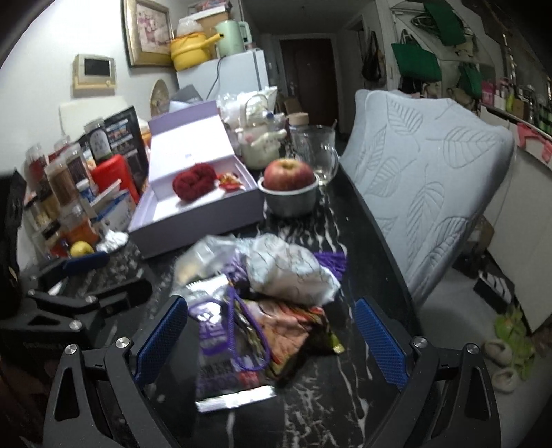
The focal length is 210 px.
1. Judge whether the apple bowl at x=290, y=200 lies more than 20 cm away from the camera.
yes
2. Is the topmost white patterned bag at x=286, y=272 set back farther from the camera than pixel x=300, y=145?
no
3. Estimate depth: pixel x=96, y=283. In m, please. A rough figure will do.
0.28 m
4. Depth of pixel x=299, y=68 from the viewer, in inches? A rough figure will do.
112 in
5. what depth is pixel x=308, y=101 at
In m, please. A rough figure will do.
3.23 m
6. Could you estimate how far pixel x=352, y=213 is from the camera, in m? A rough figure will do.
0.33 m
